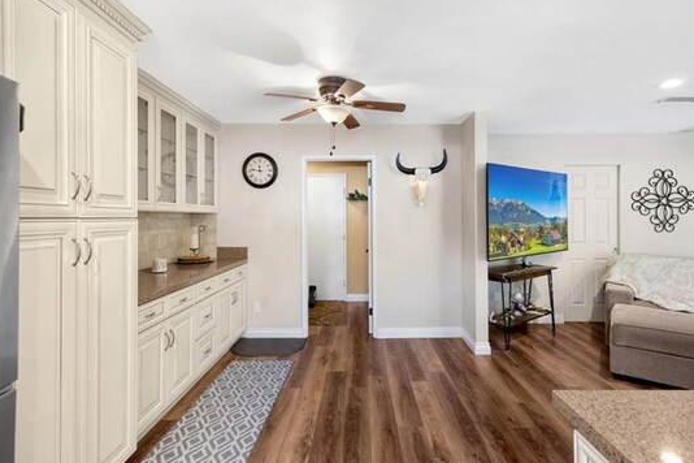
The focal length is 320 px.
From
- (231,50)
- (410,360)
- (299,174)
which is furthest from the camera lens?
(299,174)

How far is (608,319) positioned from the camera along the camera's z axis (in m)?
3.22

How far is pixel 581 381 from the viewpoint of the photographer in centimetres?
270

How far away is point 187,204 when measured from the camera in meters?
3.19

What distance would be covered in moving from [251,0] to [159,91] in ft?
5.02

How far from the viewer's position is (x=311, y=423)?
7.32 feet

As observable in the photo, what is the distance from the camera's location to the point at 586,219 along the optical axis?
4.17 m

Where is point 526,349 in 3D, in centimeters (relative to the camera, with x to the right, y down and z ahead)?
(193, 126, 340)

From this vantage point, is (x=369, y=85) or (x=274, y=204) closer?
(x=369, y=85)

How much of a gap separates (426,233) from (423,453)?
232 cm

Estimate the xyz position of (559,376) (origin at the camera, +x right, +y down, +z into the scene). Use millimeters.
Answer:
(1877, 1276, 2787)

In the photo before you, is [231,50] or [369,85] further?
[369,85]

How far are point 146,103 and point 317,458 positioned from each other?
2.84 m

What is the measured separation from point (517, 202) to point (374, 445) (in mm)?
2764

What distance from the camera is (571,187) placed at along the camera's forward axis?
13.7 ft

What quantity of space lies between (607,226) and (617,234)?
0.54ft

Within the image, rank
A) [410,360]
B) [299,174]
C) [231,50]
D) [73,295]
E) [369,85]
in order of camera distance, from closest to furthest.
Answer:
[73,295] → [231,50] → [369,85] → [410,360] → [299,174]

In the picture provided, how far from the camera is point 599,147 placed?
4.13m

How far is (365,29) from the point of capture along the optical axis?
1.87 metres

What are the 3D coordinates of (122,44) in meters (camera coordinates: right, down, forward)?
(-1.18, -0.99, 1.74)

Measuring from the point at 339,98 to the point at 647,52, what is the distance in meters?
2.13

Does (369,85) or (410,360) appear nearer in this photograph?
(369,85)

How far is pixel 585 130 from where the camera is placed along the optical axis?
4.01 meters
